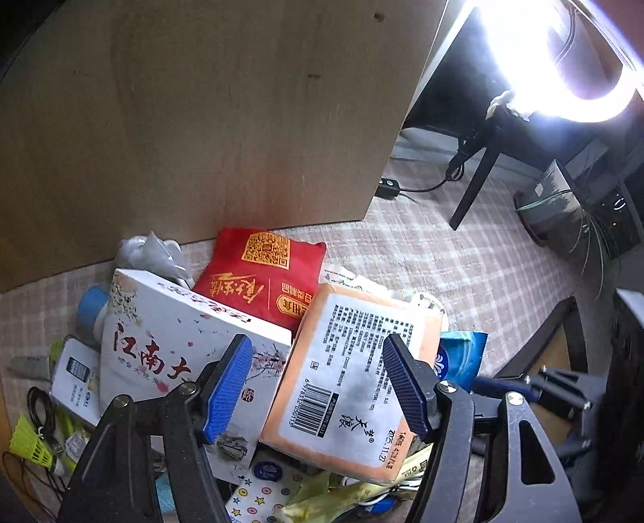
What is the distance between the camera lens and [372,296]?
0.470ft

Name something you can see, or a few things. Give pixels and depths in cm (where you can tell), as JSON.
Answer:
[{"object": "red packet", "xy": [262, 278], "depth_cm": 16.9}, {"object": "chair leg", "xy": [475, 181], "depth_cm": 26.2}, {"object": "white barcode label", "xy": [346, 382], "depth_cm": 12.1}, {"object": "yellow shuttlecock", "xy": [30, 443]}, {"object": "tall brown board", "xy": [201, 121], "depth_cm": 12.5}]

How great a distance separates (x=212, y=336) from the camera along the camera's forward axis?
11.9 centimetres

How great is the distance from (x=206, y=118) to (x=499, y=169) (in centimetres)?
58.1

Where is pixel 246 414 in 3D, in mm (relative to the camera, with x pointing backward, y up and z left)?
(-116, -80, 40)

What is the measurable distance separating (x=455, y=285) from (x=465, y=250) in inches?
2.46

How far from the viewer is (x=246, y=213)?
0.694ft

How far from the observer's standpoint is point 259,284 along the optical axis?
16.6 cm

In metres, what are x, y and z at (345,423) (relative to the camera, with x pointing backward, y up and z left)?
(-0.111, -0.080, -0.014)

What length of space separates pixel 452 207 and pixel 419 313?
256mm

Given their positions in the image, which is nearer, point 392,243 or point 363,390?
point 363,390

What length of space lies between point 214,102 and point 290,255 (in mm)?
124

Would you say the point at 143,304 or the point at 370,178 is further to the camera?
the point at 370,178

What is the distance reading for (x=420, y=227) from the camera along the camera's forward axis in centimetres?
28.7

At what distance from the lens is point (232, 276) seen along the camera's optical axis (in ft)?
0.536

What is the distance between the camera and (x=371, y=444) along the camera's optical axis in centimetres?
10.3

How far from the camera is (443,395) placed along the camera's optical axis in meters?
0.058

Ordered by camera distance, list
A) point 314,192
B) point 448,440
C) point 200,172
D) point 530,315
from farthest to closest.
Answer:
point 530,315
point 314,192
point 200,172
point 448,440
